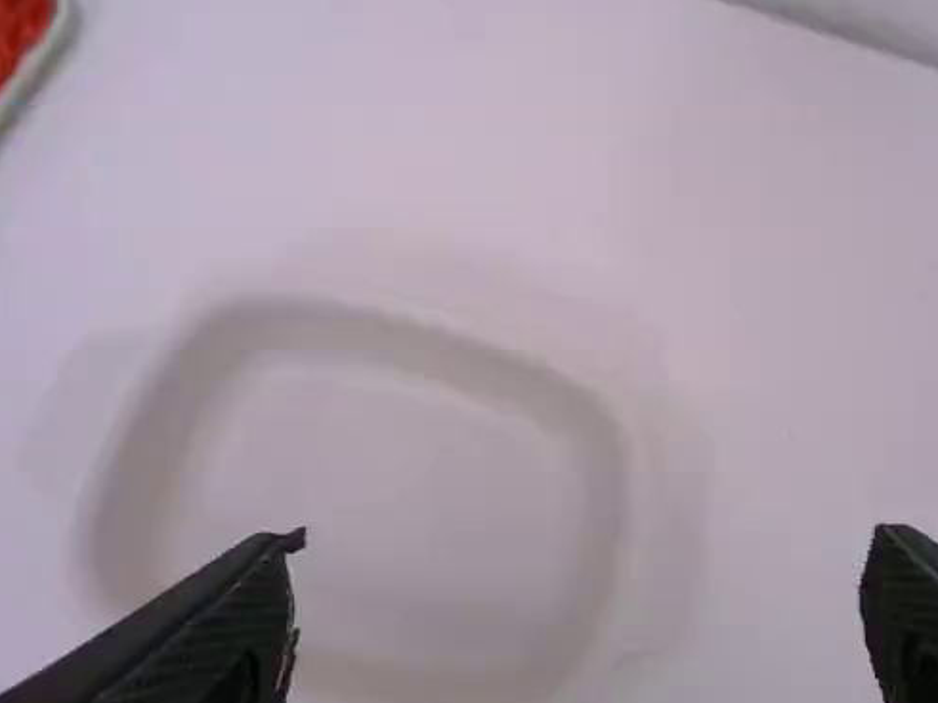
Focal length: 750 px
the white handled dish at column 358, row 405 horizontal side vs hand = left
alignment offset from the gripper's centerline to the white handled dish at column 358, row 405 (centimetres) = left by 10, down by 11
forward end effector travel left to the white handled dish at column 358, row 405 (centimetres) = 19
